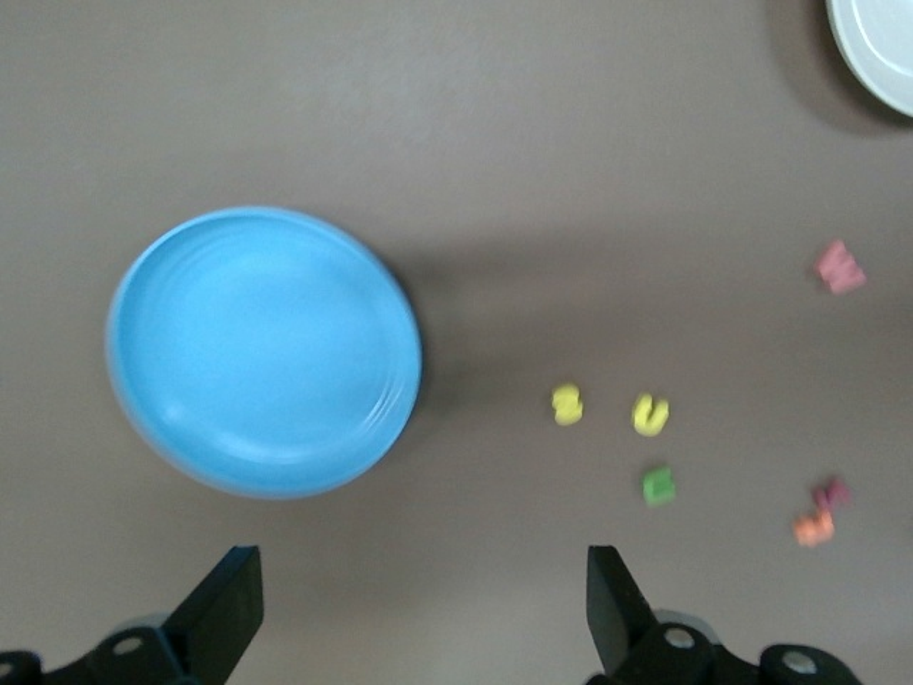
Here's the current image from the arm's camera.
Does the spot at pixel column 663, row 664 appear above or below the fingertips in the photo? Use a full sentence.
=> The spot at pixel column 663, row 664 appears below the fingertips in the photo.
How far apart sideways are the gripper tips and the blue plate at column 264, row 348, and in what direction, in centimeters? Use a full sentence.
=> With respect to the gripper tips, the lateral displacement of the blue plate at column 264, row 348 is 12.3 centimeters to the left.
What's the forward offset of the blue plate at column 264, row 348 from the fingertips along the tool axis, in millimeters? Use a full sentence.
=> Looking down the gripper's axis, the fingertips are behind the blue plate at column 264, row 348 by 213 millimeters.
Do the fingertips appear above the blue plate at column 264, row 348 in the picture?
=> No.
